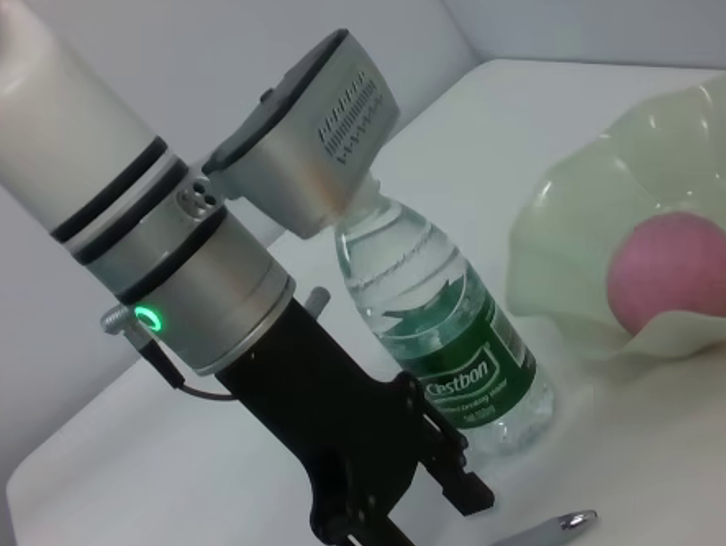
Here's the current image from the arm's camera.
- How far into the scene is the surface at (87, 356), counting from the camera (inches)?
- 35.6 in
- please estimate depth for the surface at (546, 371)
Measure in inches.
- 20.9 in
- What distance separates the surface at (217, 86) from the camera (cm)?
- 89.5 cm
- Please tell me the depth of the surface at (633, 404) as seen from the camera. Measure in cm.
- 49.2 cm
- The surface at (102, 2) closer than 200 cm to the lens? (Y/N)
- Y
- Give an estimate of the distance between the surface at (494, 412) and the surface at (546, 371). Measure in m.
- 0.050 m
